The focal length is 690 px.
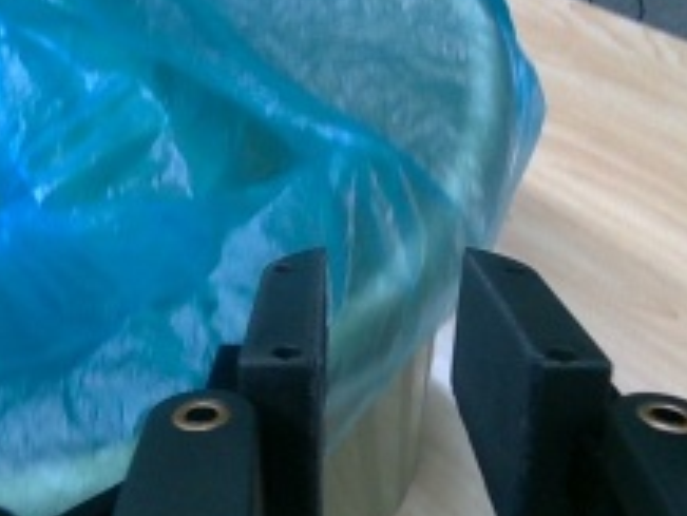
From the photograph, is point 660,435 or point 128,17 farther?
point 128,17

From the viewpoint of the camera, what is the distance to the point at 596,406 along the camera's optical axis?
0.246 ft

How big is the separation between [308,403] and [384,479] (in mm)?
209

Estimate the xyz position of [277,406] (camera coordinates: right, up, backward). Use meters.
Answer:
(-0.007, -0.016, -0.074)

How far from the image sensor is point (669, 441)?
2.59 inches

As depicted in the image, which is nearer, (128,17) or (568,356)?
(568,356)

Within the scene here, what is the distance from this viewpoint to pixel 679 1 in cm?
145.9

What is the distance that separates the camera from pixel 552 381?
0.074 metres

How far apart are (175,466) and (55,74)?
0.183 metres

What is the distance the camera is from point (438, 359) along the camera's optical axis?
338 millimetres

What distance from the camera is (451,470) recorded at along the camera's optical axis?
11.94 inches

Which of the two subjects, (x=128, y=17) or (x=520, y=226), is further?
(x=520, y=226)

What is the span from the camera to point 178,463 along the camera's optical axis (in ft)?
0.201

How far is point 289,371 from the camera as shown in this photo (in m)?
0.073

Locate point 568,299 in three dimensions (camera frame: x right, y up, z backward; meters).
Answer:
(0.113, -0.021, -0.349)

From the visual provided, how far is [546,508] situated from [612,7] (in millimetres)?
1598

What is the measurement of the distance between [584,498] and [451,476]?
236mm
